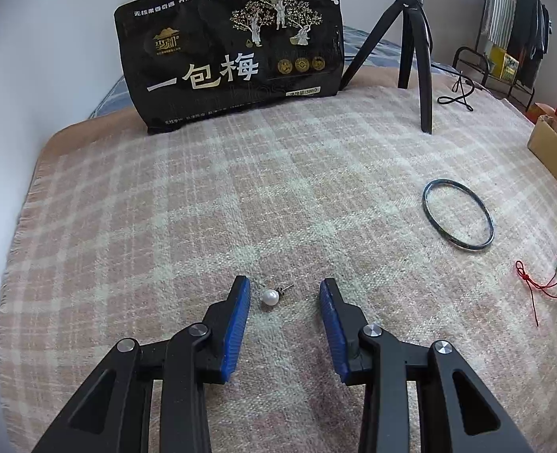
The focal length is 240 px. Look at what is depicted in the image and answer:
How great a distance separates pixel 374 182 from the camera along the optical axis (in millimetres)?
166

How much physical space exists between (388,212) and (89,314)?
199 mm

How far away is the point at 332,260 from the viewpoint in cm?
13.0

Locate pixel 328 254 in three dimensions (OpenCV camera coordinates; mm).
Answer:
(28, 16, 132)

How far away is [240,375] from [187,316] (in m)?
0.039

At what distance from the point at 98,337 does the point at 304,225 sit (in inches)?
5.48

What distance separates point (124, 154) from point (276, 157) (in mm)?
151

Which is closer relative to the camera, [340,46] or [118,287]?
[118,287]

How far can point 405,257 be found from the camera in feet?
0.424

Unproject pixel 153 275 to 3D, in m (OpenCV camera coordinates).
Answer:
(-0.070, 0.028, 0.124)

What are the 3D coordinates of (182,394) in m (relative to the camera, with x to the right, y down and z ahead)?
(-0.026, 0.045, 0.050)

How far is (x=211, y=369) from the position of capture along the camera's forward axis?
6.4 centimetres

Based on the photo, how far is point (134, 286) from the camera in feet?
0.389

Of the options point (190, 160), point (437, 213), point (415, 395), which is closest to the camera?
point (415, 395)

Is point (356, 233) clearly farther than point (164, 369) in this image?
Yes

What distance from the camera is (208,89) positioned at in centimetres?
20.4

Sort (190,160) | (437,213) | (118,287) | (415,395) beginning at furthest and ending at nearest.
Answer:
(190,160) → (437,213) → (118,287) → (415,395)

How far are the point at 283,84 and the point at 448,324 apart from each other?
255 millimetres

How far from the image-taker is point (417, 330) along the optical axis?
0.103 metres

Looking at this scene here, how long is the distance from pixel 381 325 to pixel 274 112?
0.706 feet

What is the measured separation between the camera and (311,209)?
5.98 inches

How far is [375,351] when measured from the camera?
66mm

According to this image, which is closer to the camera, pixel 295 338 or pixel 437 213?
pixel 295 338
